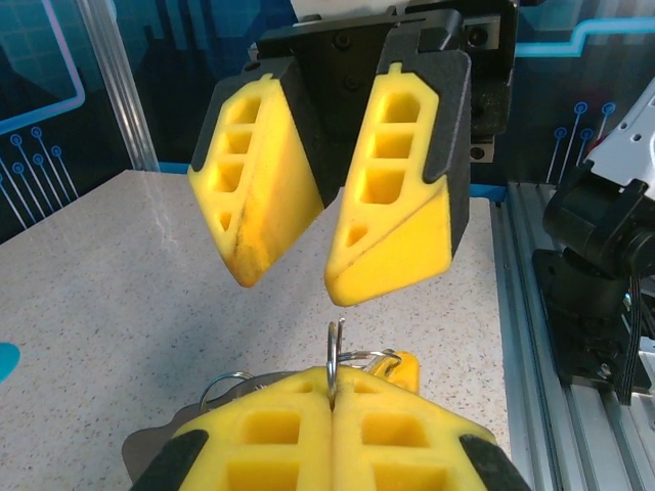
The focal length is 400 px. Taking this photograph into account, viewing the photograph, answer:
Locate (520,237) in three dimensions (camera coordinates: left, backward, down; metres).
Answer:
(-0.260, -0.534, -0.010)

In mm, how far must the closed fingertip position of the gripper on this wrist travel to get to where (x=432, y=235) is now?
45

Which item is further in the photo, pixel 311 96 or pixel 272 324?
pixel 272 324

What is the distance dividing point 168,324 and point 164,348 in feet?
0.113

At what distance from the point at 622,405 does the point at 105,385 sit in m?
0.455

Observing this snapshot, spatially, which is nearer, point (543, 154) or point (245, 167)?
point (245, 167)

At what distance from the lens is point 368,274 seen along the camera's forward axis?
99 mm

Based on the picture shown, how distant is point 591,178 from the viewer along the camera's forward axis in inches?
13.38

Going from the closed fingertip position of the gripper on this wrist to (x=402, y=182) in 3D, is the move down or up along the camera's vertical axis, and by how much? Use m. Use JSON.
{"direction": "up", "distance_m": 0.050}

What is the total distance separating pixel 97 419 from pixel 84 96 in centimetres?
61.1

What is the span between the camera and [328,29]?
0.424ft

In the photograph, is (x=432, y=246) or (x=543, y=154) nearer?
(x=432, y=246)

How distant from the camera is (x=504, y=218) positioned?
0.582 meters

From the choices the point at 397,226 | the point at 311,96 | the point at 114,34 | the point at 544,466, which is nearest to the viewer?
the point at 397,226

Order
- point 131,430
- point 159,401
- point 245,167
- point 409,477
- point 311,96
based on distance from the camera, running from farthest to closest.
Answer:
point 159,401
point 131,430
point 311,96
point 245,167
point 409,477

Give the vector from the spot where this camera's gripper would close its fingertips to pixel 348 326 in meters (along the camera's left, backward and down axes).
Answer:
(-0.021, -0.323, 0.051)

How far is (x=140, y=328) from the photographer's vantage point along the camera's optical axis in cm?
43.1

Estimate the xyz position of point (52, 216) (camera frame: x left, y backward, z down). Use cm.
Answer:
(46.1, -66.1, -4.8)

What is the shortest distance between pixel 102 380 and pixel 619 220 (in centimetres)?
47.3

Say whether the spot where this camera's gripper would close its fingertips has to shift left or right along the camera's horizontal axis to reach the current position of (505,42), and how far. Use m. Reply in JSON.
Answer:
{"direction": "right", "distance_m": 0.054}

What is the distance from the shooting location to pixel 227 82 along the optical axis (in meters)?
0.134

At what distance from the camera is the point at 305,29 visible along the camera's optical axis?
0.136 metres

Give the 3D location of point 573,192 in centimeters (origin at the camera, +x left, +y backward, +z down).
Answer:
(-21.7, -34.8, -4.6)

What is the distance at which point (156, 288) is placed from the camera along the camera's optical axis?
1.597 ft

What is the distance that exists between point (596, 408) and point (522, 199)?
36.7 cm

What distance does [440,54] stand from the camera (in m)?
0.107

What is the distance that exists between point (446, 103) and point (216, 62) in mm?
711
